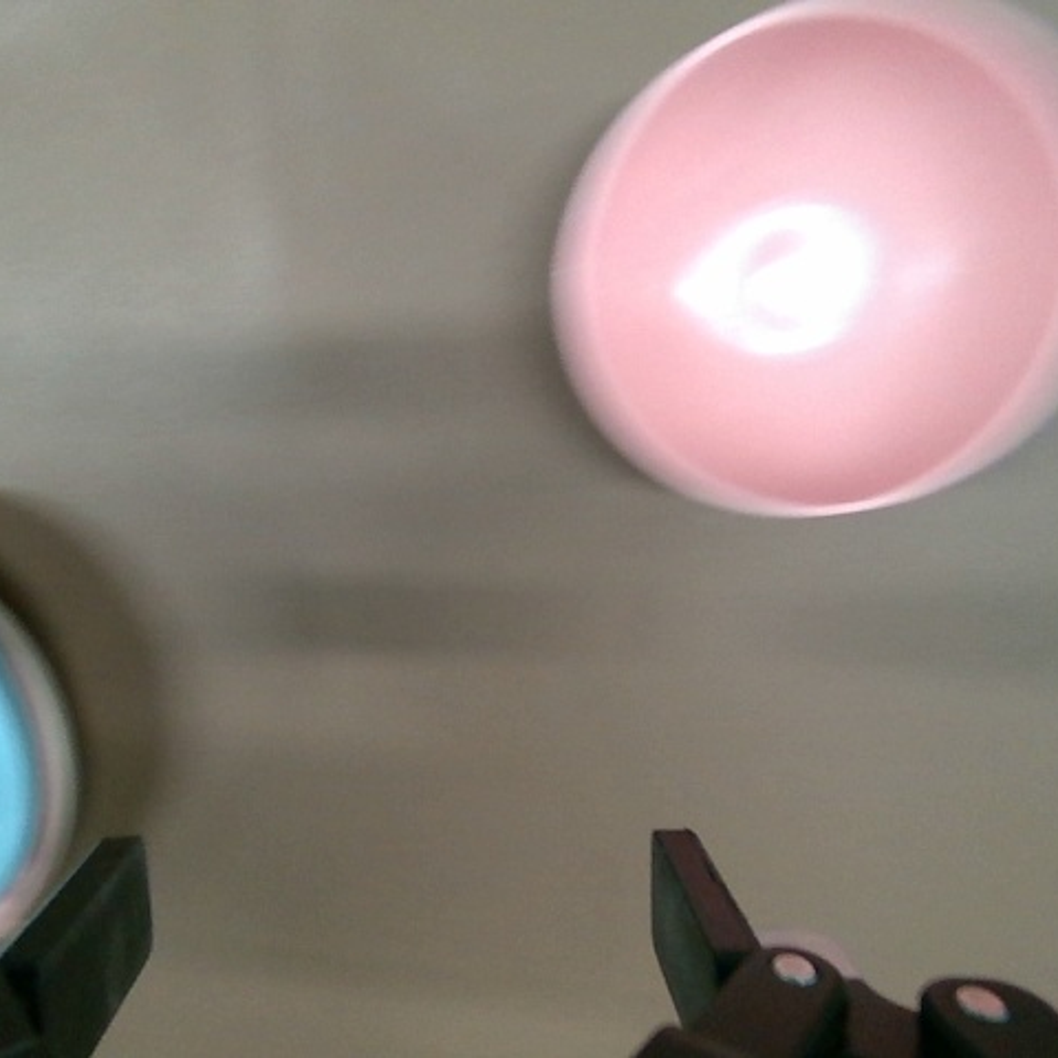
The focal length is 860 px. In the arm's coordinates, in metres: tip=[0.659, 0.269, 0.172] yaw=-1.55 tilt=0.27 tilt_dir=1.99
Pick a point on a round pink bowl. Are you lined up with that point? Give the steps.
Round pink bowl: pixel (843, 265)
Going straight down, the gripper lands at: (537, 593)
Error right in the picture ≈ 0.098 m
Error up in the picture ≈ 0.116 m
Picture right, in the arm's axes = (cos(yaw), sin(yaw)) = (cos(-1.55), sin(-1.55)) = (0.021, -1.000)
Picture up, in the arm's axes = (-sin(yaw), cos(yaw)) = (1.000, 0.021)
Move = error right × picture right + error up × picture up = 0.098 × (0.021, -1.000) + 0.116 × (1.000, 0.021) = (0.118, -0.096) m
New position = tip + move = (0.659, 0.269) + (0.118, -0.096) = (0.777, 0.173) m
Length of the move = √(0.118² + (-0.096)²) = 0.152 m
Lined up (within 0.02 m)? 0.152 ≥ 0.02, so no
